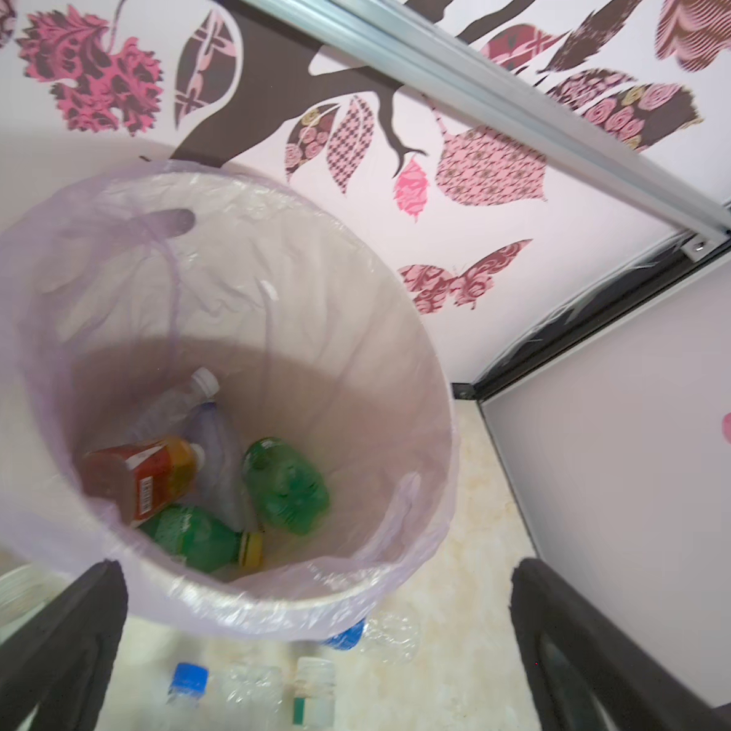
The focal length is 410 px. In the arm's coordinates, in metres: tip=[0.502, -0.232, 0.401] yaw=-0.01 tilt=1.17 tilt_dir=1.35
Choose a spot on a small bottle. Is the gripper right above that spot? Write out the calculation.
Small bottle: pixel (191, 534)
Spot straight below the gripper: (203, 635)
Offset right in the picture ~ 0.027 m (measured parallel to the ground, though from here the point appears left of the landing spot)
Offset up in the picture ~ 0.089 m
Picture right, in the arm's axes = (cos(yaw), sin(yaw)) = (cos(-0.01), sin(-0.01)) = (1.000, -0.010)
Picture up, in the arm's axes = (-sin(yaw), cos(yaw)) = (0.010, 1.000)
Move = offset right * picture right + offset up * picture up = 0.027 * (1.000, -0.010) + 0.089 * (0.010, 1.000) = (0.028, 0.089) m
Goal = tip + move = (0.502, -0.232) + (0.028, 0.089) = (0.530, -0.143) m
Length of the move = sqrt(0.028**2 + 0.089**2) = 0.093 m
Lined up (within 0.02 m)? 0.093 >= 0.02, so no
